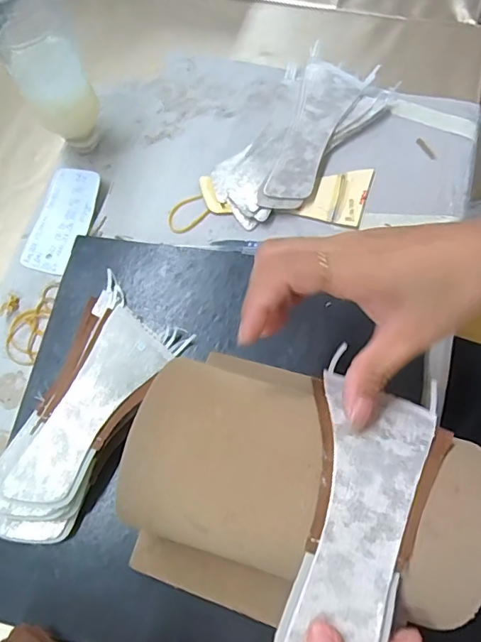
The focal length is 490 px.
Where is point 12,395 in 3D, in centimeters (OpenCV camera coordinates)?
(-19.1, 6.3, 41.0)

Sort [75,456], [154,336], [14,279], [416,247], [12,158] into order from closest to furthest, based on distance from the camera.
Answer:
[416,247] → [75,456] → [154,336] → [14,279] → [12,158]

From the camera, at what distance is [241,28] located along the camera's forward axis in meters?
0.532

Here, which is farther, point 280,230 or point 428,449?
point 280,230

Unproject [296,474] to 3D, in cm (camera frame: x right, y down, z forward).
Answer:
(2.7, 7.4, 23.5)

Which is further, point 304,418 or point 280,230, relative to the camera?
point 280,230

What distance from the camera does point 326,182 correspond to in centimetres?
45.8

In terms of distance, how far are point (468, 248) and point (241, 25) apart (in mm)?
429

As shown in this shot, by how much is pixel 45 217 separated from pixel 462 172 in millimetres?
391

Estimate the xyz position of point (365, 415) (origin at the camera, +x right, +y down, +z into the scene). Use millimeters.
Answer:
(62, 47, 240)

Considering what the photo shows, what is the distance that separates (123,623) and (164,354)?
18.6 centimetres

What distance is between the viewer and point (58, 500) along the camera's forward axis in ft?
1.081

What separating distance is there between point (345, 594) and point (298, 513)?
0.138ft

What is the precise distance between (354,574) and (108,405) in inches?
7.78

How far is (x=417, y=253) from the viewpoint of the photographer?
23.2cm

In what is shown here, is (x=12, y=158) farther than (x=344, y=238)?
Yes

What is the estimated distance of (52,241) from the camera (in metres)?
0.453

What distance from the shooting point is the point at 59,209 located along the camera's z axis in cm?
45.9

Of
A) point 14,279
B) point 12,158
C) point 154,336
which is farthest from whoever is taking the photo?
point 12,158

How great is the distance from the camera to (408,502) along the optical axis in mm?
226

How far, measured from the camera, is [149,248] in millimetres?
422

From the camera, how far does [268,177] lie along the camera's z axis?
1.448 feet

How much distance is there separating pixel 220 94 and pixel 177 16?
121mm
